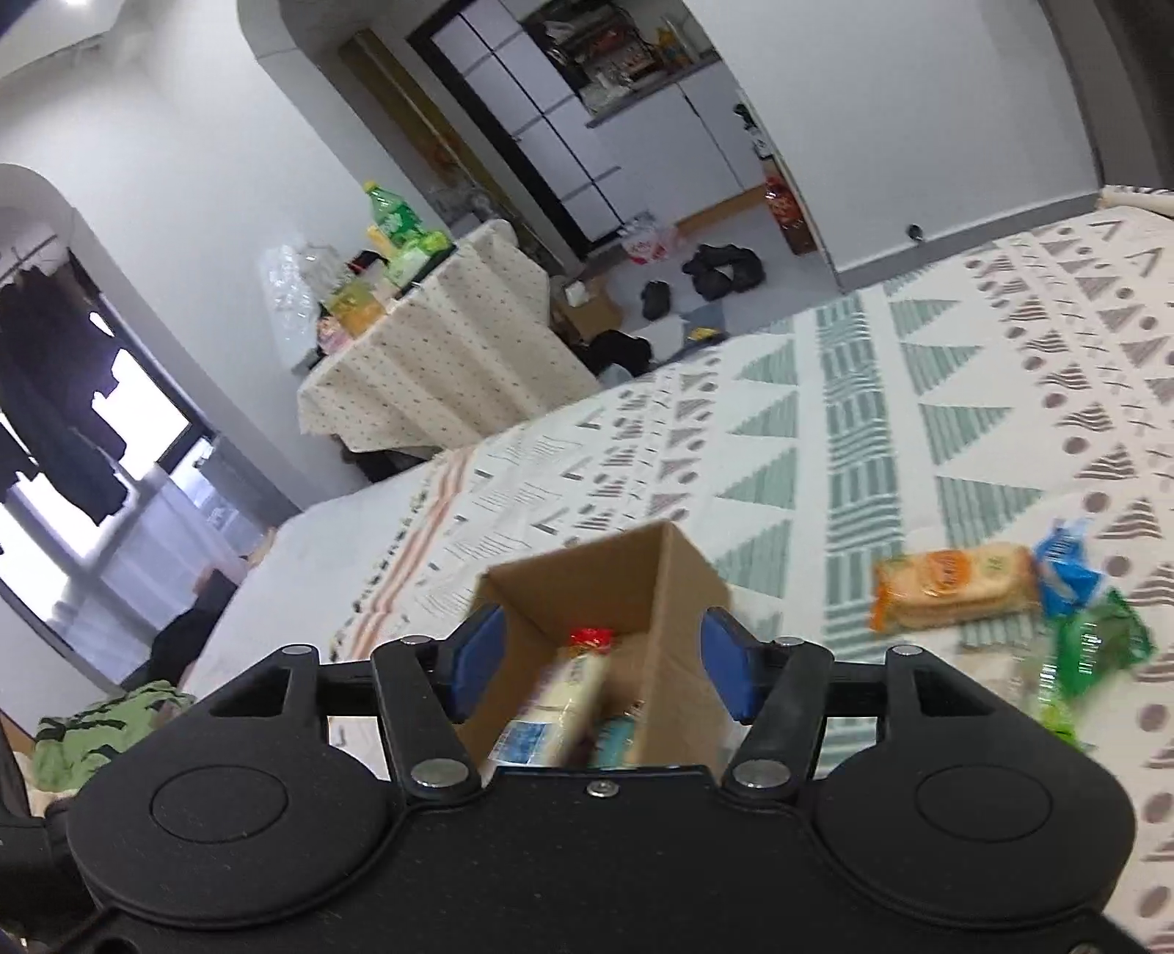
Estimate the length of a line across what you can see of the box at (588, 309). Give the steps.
Actual span: about 19.4 cm
Edge pixels: (566, 319), (611, 299)
Span in pixels = sqrt((611 - 566)^2 + (319 - 299)^2) = 49 px
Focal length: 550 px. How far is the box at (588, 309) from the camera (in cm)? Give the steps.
Depth = focal length * actual span / span in pixels = 550 * 19.4 / 49 = 217.8 cm
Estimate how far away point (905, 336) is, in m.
0.43
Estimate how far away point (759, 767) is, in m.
0.06
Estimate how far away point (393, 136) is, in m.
2.65
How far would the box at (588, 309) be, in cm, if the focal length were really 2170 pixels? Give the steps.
Depth = focal length * actual span / span in pixels = 2170 * 19.4 / 49 = 859.1 cm
